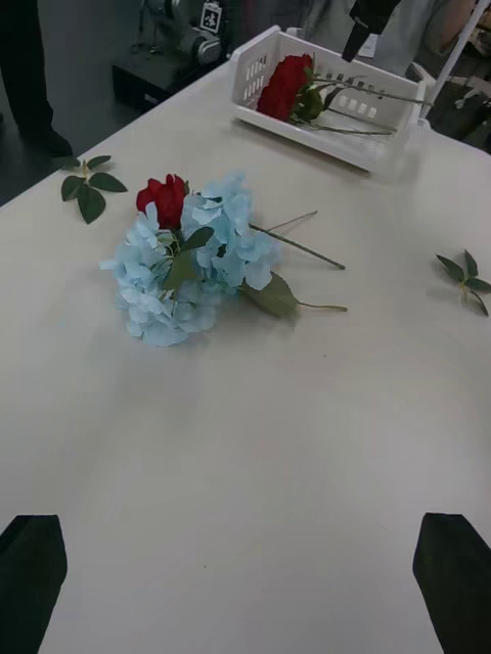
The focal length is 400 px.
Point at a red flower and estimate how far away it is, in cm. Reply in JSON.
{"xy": [280, 96], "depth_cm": 77.6}
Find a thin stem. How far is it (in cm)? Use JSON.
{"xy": [331, 260], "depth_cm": 61.2}
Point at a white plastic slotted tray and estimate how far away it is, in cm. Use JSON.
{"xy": [255, 64], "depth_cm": 83.8}
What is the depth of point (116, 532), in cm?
34.0
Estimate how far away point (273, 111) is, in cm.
79.7
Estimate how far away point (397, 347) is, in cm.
53.4
